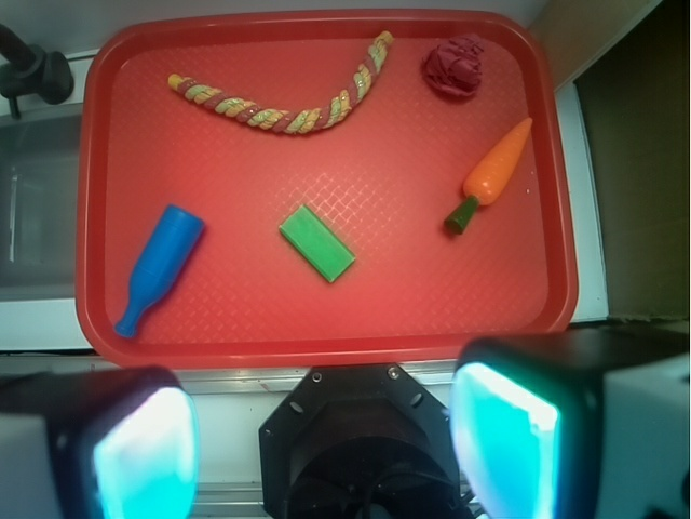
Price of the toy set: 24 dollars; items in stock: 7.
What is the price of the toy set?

The toy set costs 24 dollars.

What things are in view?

A tray holds a twisted rope-like item, a crumpled ball, a toy carrot, a block and a bottle, with gripper parts at the bottom edge.

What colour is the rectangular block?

Bright green

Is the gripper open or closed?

Open

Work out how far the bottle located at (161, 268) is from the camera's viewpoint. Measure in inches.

10.6

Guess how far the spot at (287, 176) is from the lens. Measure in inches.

11.7

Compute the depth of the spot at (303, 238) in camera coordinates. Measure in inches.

11.2

